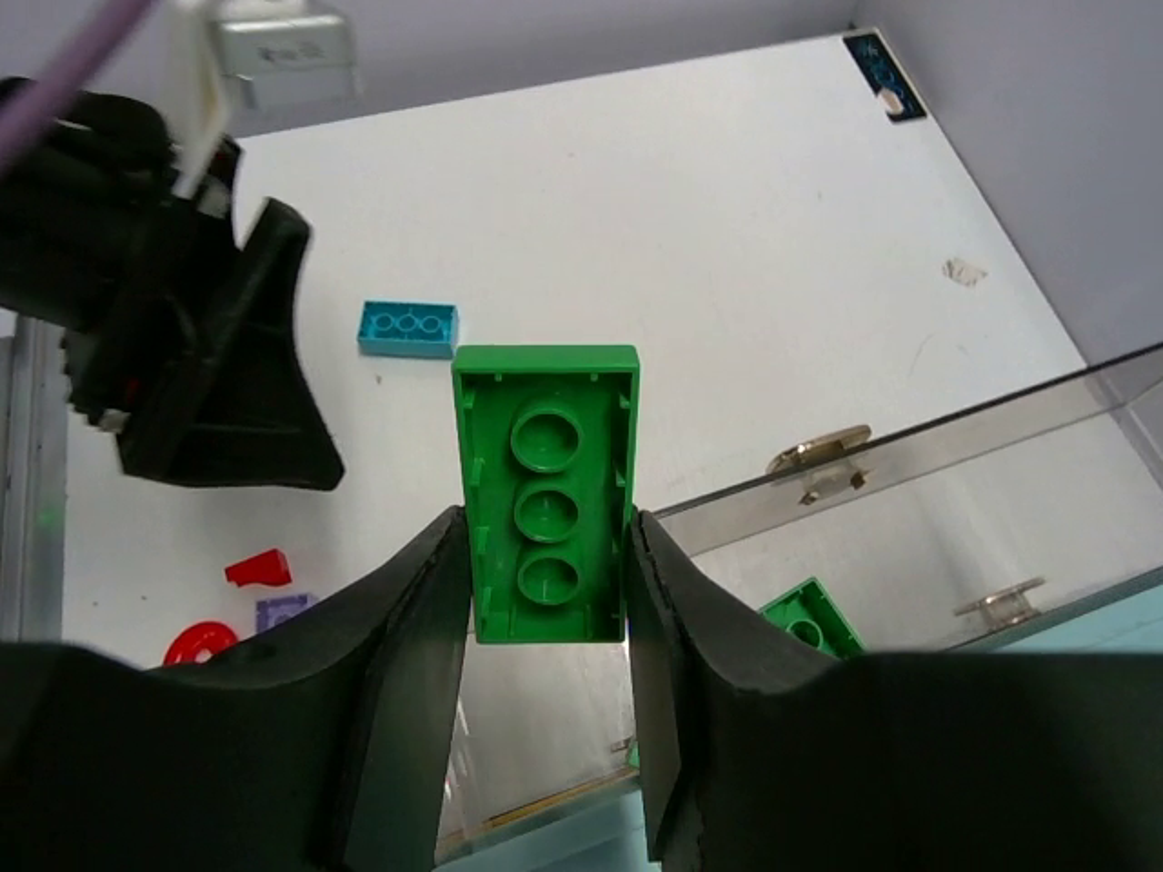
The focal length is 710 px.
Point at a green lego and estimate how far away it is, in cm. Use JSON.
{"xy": [547, 413], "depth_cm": 12.6}
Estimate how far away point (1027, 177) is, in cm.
52.4
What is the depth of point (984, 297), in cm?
52.7
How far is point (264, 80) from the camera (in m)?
0.216
